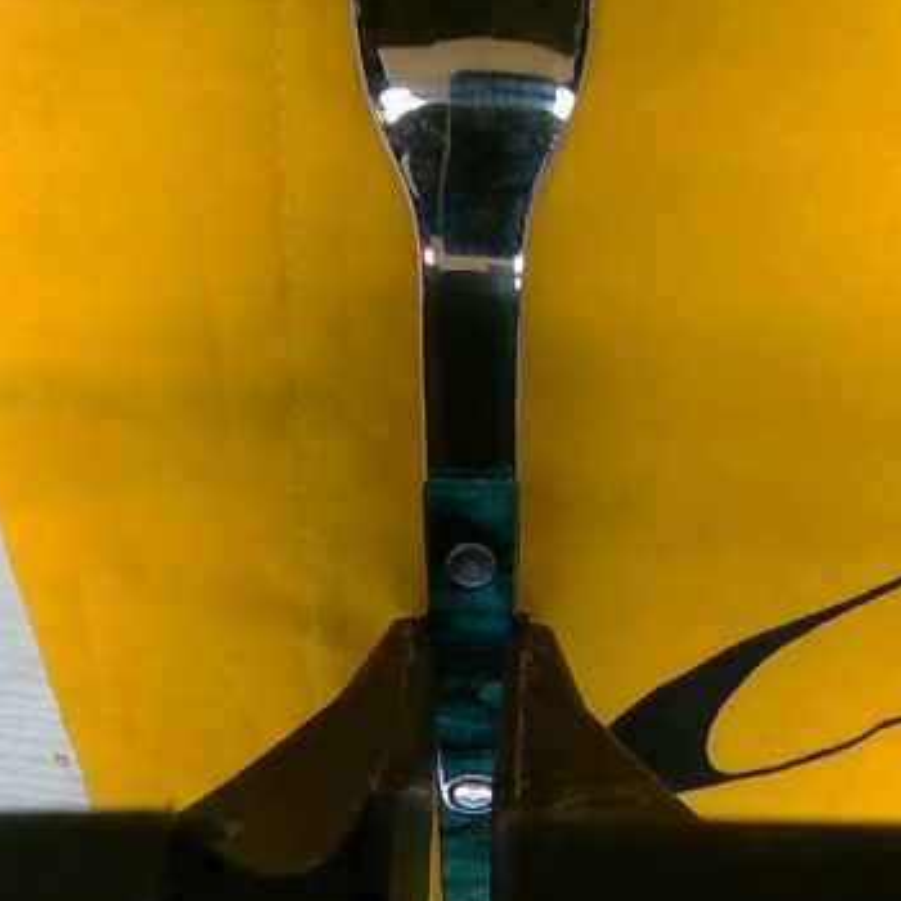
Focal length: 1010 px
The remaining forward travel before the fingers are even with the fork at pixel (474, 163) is 0.5 inches.
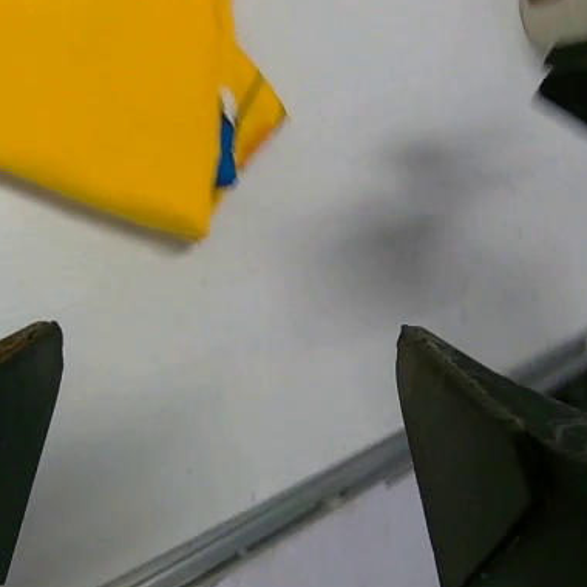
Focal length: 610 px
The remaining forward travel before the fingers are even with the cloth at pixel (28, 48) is 6.0 inches.
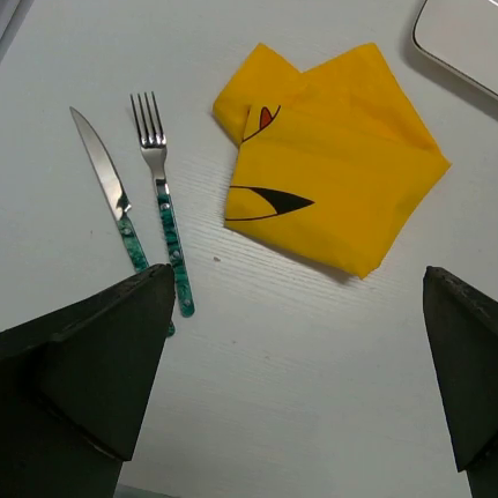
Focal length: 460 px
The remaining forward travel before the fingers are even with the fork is 7.9 inches.
